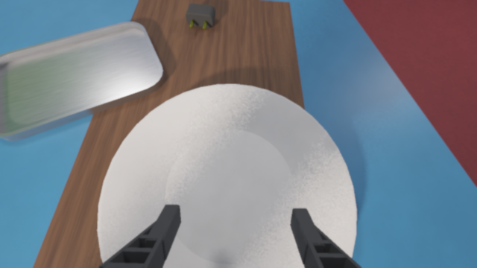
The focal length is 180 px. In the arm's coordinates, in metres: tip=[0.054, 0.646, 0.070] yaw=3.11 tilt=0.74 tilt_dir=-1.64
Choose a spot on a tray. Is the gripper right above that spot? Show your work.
Tray: pixel (75, 78)
Going straight down, the gripper lands at: (234, 215)
Offset right in the image ≈ -0.201 m
Offset up in the image ≈ 0.149 m
Image right, in the arm's axes = (cos(yaw), sin(yaw)) = (cos(3.11), sin(3.11)) = (-1.000, 0.032)
Image up, in the arm's axes = (-sin(yaw), cos(yaw)) = (-0.032, -1.000)
Move = offset right × image right + offset up × image up = -0.201 × (-1.000, 0.032) + 0.149 × (-0.032, -1.000) = (0.196, -0.155) m
Goal = tip + move = (0.054, 0.646) + (0.196, -0.155) = (0.250, 0.491) m
Distance to move = √(0.196² + (-0.155)²) = 0.250 m
Lined up (within 0.02 m)? 0.250 ≥ 0.02, so no
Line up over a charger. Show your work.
Charger: pixel (200, 16)
Going straight down, the gripper lands at: (234, 215)
Offset right in the image ≈ -0.057 m
Offset up in the image ≈ 0.258 m
Image right, in the arm's axes = (cos(yaw), sin(yaw)) = (cos(3.11), sin(3.11)) = (-1.000, 0.032)
Image up, in the arm's axes = (-sin(yaw), cos(yaw)) = (-0.032, -1.000)
Move = offset right × image right + offset up × image up = -0.057 × (-1.000, 0.032) + 0.258 × (-0.032, -1.000) = (0.049, -0.260) m
Goal = tip + move = (0.054, 0.646) + (0.049, -0.260) = (0.103, 0.386) m
Distance to move = √(0.049² + (-0.260)²) = 0.265 m
Already lined up (within 0.02 m)? 0.265 ≥ 0.02, so no
